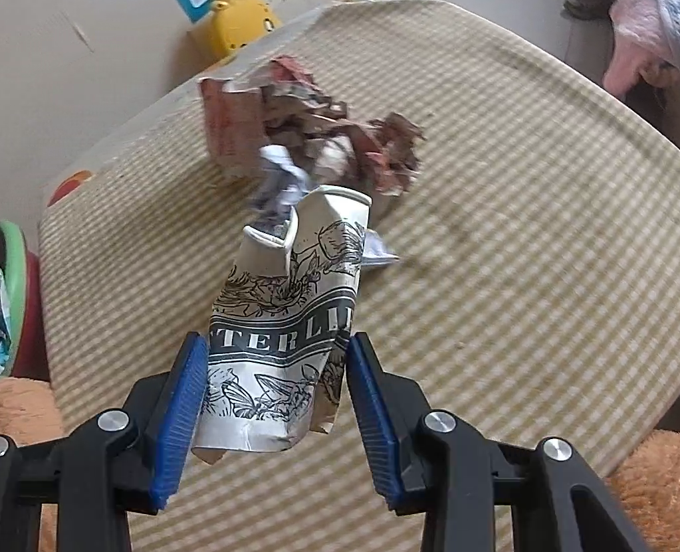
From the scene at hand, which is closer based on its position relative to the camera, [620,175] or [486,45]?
[620,175]

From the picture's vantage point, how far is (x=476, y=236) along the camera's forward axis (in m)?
0.259

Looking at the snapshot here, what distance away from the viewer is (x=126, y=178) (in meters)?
0.374

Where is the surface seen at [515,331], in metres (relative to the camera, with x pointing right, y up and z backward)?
(0.105, -0.034, -0.227)

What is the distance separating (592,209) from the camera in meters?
0.245

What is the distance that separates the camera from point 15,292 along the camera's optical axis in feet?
0.985

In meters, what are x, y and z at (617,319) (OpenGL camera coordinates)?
(0.174, -0.030, -0.210)

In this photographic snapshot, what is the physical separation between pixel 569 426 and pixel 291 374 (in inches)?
6.74

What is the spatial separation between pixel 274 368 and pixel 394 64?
337mm

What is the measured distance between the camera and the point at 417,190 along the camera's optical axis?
0.938 ft

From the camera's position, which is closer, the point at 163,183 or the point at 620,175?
the point at 620,175

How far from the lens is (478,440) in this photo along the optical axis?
7.5 cm

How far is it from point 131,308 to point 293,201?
17.1 cm

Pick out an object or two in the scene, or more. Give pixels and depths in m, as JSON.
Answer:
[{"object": "crushed black-and-white printed paper cup", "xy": [290, 329], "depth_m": 0.126}]

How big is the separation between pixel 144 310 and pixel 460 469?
0.935 ft

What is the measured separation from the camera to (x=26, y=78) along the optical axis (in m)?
0.432

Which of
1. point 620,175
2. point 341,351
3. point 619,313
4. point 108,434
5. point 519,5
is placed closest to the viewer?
point 108,434

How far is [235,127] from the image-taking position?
29.8cm
